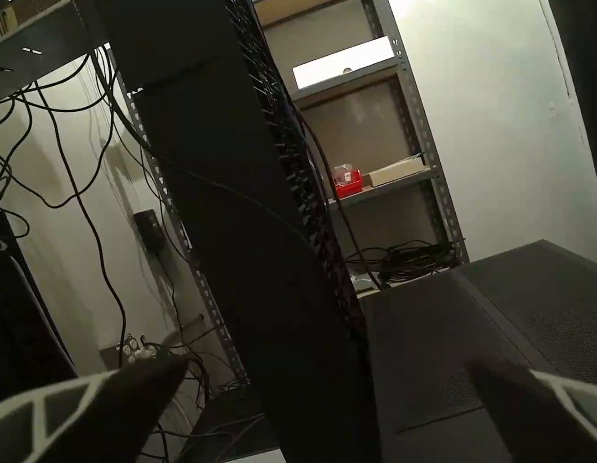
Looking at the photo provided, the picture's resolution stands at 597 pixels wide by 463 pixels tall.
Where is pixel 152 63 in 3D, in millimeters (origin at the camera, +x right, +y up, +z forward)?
(-166, 191, 499)

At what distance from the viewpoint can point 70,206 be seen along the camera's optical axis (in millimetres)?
1383

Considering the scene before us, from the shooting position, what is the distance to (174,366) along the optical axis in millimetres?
102

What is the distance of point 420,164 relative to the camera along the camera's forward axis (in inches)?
56.90

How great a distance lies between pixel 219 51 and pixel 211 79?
0.03m

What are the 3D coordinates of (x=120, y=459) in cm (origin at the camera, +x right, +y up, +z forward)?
(-3.4, -4.3, 8.1)

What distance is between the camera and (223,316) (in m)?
0.55

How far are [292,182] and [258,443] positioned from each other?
76.5 centimetres

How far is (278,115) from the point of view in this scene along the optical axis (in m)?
0.64

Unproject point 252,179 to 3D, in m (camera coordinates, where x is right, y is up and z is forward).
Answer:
(-0.054, 0.060, 0.515)

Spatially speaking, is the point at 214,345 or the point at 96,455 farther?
the point at 214,345

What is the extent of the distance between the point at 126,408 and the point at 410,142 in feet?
5.76

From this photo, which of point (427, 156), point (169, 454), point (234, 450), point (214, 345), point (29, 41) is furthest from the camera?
point (214, 345)

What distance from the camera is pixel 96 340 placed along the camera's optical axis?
4.271 ft

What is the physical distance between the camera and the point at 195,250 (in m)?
0.54

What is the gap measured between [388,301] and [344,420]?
215 mm

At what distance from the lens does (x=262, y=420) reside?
1.18 metres

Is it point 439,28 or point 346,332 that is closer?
point 346,332

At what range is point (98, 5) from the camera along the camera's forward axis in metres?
0.49

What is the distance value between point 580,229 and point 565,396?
6.524ft

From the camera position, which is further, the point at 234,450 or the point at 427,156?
the point at 427,156

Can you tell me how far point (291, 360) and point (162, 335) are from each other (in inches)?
49.98

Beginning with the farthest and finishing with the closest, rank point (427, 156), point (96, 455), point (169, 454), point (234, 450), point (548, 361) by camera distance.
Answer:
1. point (427, 156)
2. point (169, 454)
3. point (234, 450)
4. point (548, 361)
5. point (96, 455)
